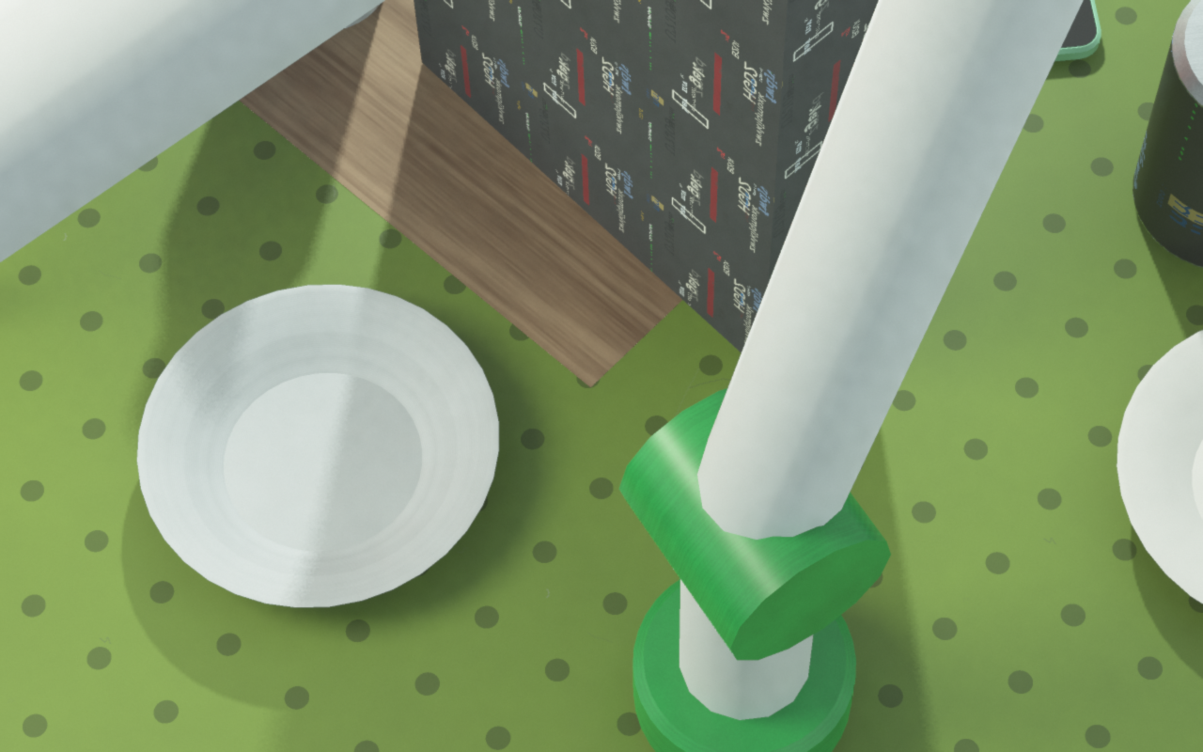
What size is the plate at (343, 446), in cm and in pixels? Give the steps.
Actual size ≈ 14.0 cm
Edge pixels: (138, 446), (498, 446)
Size in pixels = 498 − 138 = 360 px
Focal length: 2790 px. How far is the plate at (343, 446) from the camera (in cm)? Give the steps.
Distance from the camera = focal length × actual size ÷ size in pixels = 2790 × 14.0 ÷ 360 = 108.5 cm
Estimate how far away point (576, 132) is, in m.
1.110
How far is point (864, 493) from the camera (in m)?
1.096
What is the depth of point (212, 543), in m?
1.075
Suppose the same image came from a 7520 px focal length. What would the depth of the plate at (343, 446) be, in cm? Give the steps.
Distance from the camera = focal length × actual size ÷ size in pixels = 7520 × 14.0 ÷ 360 = 292.4 cm
